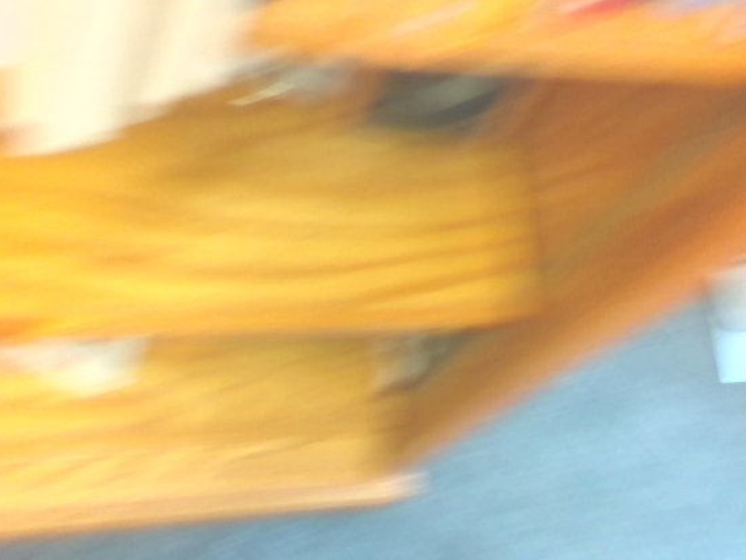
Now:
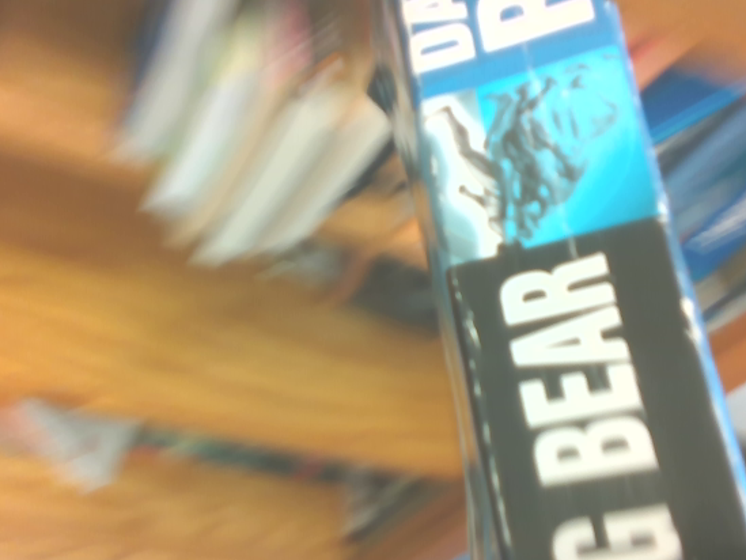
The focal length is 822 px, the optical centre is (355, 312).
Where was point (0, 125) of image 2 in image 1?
out of view
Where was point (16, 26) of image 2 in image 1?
out of view
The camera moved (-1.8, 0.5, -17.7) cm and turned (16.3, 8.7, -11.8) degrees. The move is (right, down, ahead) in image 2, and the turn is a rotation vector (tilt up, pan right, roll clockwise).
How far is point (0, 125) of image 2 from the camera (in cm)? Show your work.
Same point in image 1: out of view, so can't triangulate
Estimated depth ≈ 45.9 cm
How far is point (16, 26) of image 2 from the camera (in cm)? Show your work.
Same point in image 1: out of view, so can't triangulate
Estimated depth ≈ 50.3 cm
